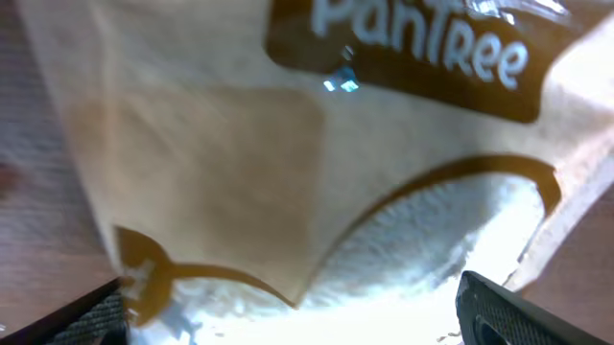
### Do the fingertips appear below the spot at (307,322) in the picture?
no

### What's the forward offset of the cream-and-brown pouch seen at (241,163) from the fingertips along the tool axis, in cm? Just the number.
1.1

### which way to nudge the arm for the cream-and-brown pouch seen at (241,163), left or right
left

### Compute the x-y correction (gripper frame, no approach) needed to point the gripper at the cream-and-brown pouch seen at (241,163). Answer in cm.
left 1.8, up 3.6

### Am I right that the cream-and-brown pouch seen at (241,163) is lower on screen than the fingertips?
no

